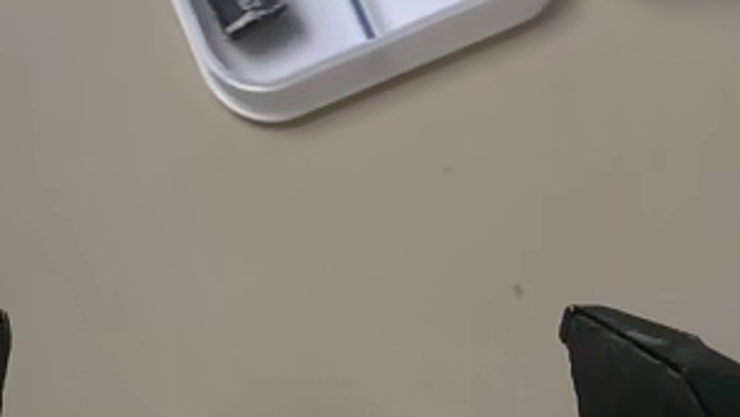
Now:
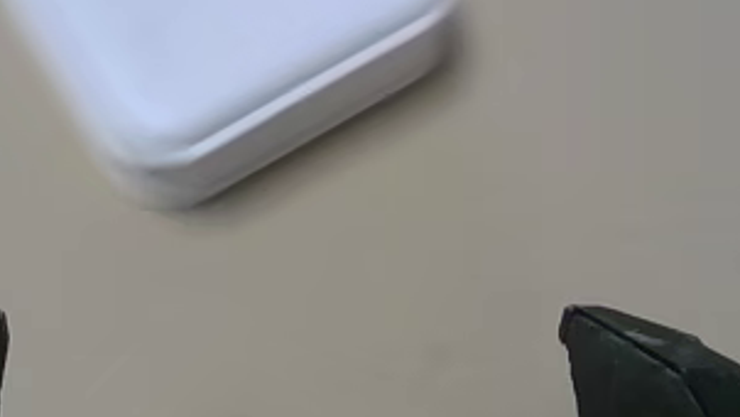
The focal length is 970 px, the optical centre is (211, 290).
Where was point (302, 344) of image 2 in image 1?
[379, 272]
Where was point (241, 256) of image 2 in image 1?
[330, 185]
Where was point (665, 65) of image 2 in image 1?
out of view
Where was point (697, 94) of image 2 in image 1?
out of view
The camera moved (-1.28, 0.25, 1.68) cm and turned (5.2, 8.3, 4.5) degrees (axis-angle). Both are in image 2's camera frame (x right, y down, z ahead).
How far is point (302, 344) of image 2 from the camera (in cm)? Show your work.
In image 1: (379, 272)
Lens distortion: small
Corrected for the turn = (379, 272) rotated by (-5.2, -8.3, -4.5) degrees = (239, 352)
Shift in x = 239 - 302 = -63 px
Pixels from centre = 239 - 211 = 28 px
Depth = (focal length * move right - pixels from centre * move ahead) / shift = (970 * (-1.28) - 28 * 1.68) / (-63) = (-1241.6 - 47.04) / (-63) = -1288.64 / (-63) = 20.5 cm
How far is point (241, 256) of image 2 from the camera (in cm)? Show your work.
In image 1: (330, 185)
Lens distortion: small
Corrected for the turn = (330, 185) rotated by (-5.2, -8.3, -4.5) degrees = (184, 271)
Shift in x = 184 - 241 = -57 px
Pixels from centre = 184 - 211 = -27 px
Depth = (focal length * move right - pixels from centre * move ahead) / shift = (970 * (-1.28) - (-27) * 1.68) / (-57) = (-1241.6 - (-45.36)) / (-57) = -1196.24 / (-57) = 21.0 cm
